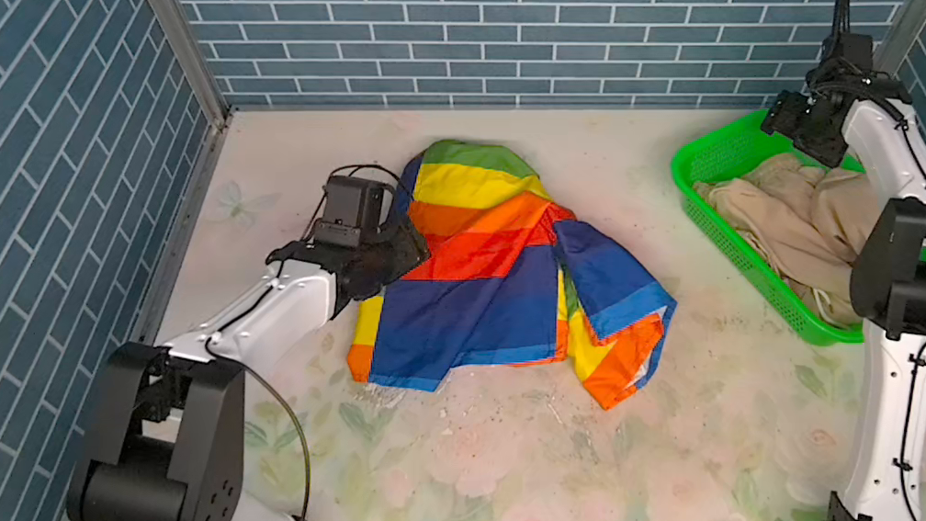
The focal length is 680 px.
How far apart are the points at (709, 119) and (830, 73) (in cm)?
37.8
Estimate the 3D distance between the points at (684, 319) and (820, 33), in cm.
55.8
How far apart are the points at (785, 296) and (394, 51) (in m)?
0.739
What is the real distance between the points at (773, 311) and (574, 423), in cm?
33.9
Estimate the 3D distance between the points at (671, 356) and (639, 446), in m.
0.133
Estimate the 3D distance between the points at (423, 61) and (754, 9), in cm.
57.0
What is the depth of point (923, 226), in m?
0.621
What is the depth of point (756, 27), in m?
1.153
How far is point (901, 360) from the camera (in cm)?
64.5
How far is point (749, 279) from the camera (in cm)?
101.7
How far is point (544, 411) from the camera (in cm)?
88.6
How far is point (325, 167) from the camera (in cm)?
115.8
